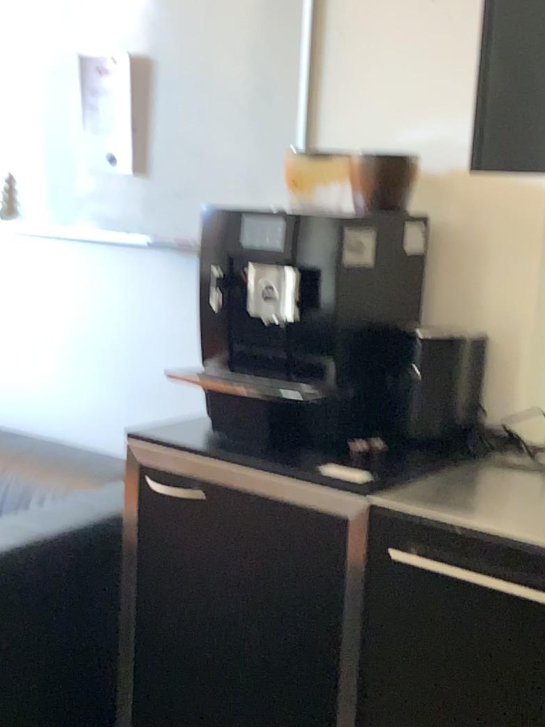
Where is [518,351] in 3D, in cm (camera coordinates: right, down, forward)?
(51, -2, 230)

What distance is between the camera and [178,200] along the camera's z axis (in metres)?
2.80

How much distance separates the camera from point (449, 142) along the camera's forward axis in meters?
2.34

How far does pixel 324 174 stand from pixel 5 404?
4.39ft

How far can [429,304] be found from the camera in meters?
2.40

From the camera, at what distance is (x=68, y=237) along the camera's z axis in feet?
10.1

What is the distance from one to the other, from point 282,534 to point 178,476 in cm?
25

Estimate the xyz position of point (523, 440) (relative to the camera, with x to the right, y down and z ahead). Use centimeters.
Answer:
(52, 16, 230)

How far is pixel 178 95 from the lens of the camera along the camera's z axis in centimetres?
276

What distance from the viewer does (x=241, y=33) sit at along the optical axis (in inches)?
104

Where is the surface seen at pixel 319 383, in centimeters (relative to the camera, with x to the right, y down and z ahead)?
(9, 4, 212)

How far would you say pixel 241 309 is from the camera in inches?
84.3

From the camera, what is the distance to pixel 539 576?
5.45ft

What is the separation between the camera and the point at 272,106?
2590 millimetres
